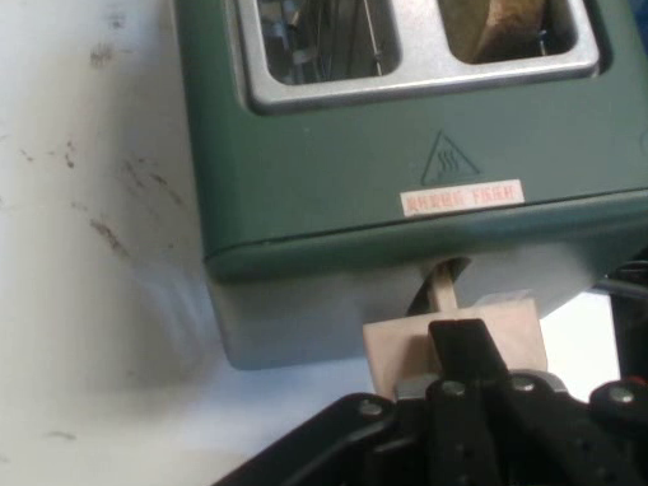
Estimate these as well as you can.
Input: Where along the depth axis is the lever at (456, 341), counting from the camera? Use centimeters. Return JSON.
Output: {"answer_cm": 16.6}
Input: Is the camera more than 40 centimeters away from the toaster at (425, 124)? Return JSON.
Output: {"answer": false}
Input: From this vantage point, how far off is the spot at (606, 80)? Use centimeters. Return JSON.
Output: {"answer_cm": 19.9}
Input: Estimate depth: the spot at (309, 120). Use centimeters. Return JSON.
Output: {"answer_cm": 19.0}
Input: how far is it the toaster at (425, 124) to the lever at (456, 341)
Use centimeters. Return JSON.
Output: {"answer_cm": 5.7}
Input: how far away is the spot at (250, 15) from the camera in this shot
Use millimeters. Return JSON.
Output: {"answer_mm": 200}
